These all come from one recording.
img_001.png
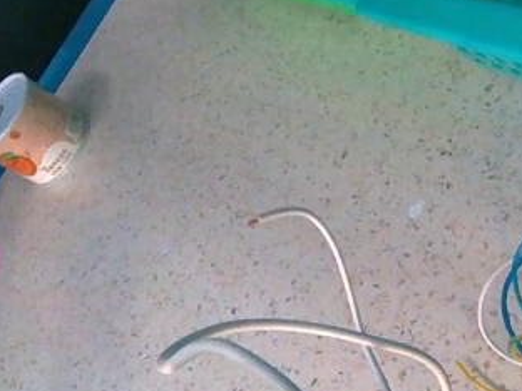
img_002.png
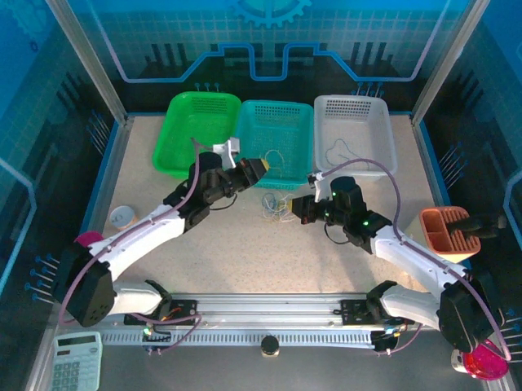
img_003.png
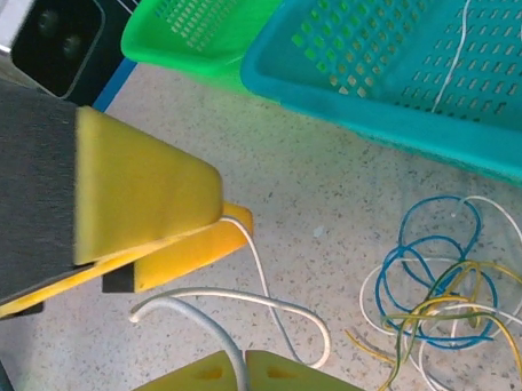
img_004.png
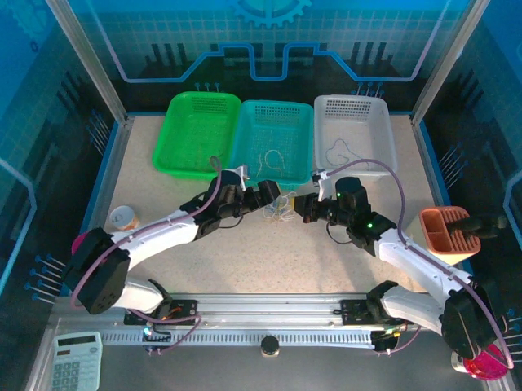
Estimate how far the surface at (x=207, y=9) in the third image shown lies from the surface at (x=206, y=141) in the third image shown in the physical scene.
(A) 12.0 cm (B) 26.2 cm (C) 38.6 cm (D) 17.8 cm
(D)
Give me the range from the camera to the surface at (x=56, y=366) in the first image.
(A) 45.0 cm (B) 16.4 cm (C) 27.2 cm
(A)
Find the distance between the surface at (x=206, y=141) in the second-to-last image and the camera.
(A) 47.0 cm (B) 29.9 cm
(A)
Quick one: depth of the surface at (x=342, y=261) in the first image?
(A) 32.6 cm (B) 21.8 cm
(A)
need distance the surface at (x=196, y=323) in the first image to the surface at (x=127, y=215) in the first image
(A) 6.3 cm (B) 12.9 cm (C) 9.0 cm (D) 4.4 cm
(B)
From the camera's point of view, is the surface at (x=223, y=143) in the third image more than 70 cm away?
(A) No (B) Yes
(A)
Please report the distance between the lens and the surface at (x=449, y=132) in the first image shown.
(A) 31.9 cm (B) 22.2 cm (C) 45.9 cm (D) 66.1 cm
(A)
